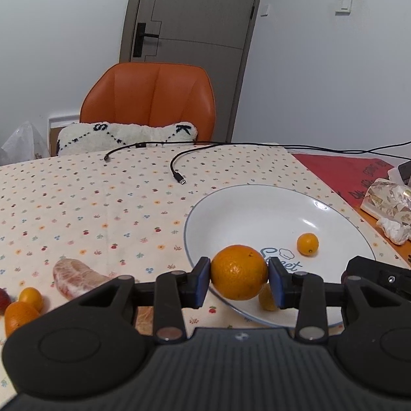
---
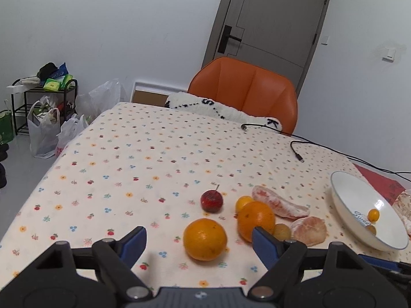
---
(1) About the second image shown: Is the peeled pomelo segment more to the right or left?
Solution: Right
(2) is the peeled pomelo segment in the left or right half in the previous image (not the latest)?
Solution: Left
